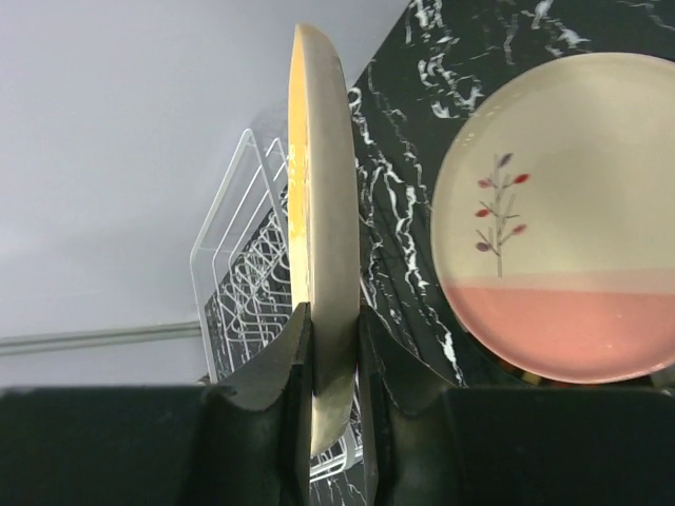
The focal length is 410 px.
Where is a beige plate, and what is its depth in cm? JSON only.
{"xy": [554, 220], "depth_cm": 27.0}
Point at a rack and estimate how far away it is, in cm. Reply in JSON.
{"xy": [239, 252], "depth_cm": 82.8}
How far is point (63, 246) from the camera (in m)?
0.643
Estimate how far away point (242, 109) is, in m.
0.508
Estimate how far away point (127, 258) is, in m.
0.729
